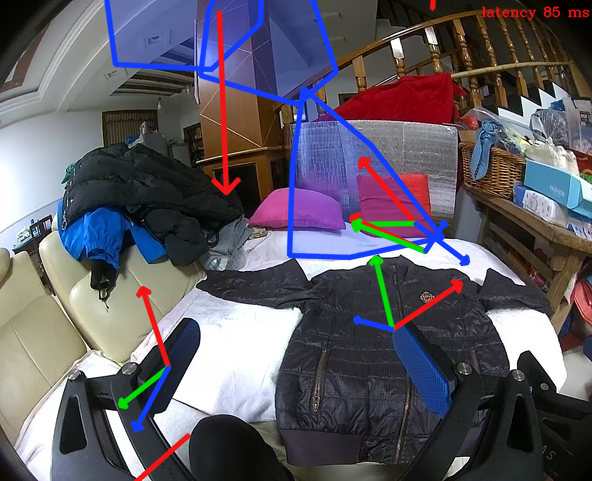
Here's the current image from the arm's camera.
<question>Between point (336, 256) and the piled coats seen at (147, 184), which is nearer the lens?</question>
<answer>The piled coats seen at (147, 184).</answer>
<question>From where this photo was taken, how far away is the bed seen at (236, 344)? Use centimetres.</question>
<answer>49.5 centimetres.</answer>
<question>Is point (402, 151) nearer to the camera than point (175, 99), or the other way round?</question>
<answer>Point (402, 151).</answer>
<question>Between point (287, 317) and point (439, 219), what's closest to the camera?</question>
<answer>Point (287, 317).</answer>
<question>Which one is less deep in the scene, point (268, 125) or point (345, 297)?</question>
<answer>Point (345, 297).</answer>
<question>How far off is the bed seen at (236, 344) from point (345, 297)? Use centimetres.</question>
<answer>29.8 centimetres.</answer>
